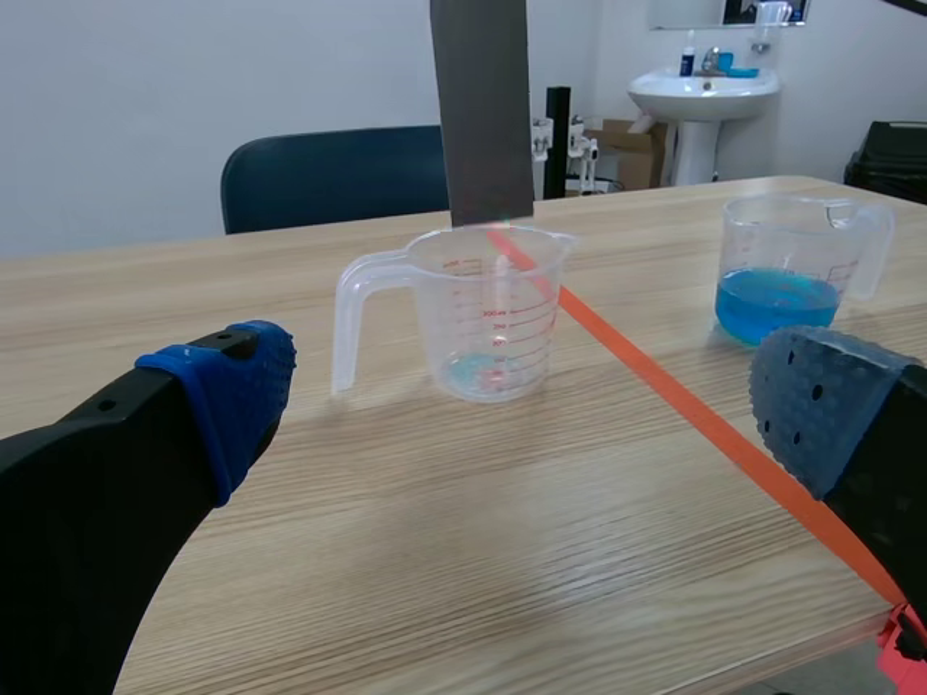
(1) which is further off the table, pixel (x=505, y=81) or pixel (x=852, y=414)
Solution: pixel (x=505, y=81)
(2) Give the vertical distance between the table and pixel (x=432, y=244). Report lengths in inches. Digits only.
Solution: 3.2
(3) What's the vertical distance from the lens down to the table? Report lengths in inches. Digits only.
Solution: 7.7
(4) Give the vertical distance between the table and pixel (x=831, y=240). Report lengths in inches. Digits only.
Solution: 3.2
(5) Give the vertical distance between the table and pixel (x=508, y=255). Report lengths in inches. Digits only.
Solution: 2.8
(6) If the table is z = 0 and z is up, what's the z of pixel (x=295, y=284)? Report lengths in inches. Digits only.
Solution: 0.0
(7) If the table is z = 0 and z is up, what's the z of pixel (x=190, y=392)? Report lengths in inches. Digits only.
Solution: 5.7
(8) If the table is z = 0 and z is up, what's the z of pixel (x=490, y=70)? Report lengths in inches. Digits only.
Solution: 7.0
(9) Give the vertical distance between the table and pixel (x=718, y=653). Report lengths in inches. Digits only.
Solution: 0.0
